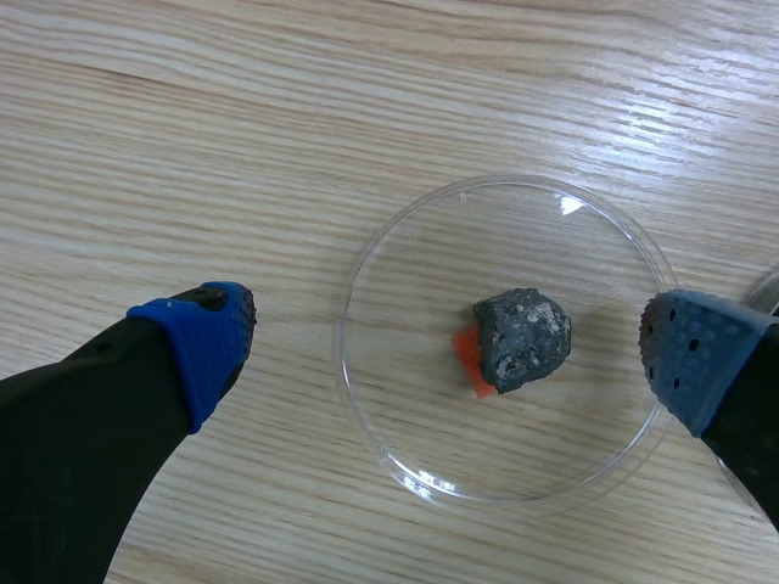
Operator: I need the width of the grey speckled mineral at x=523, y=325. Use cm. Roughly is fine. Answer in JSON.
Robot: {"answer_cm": 2}
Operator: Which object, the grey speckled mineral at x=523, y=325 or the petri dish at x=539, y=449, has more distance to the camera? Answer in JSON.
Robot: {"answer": "petri dish"}
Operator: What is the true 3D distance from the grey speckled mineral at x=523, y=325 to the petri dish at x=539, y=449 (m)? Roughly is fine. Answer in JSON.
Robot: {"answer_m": 0.04}
